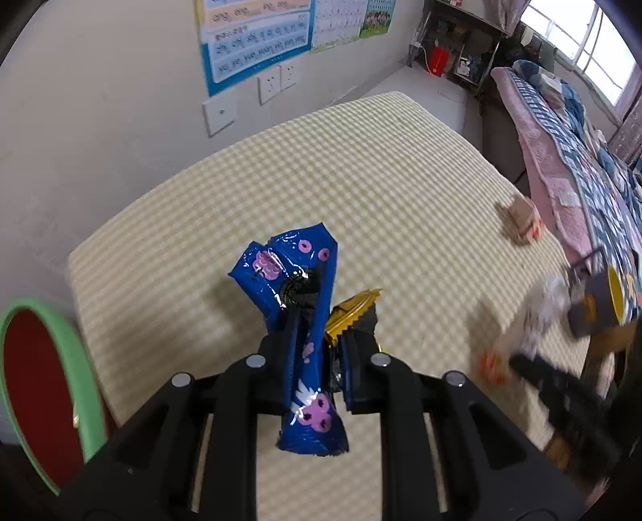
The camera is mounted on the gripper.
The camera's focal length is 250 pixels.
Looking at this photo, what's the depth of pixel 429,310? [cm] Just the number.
19.3
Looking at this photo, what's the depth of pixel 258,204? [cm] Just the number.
22.1
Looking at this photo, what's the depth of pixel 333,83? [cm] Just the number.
83.1
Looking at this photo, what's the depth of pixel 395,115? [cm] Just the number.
31.7
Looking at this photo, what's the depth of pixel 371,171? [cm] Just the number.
25.5
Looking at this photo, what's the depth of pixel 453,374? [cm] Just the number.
6.5
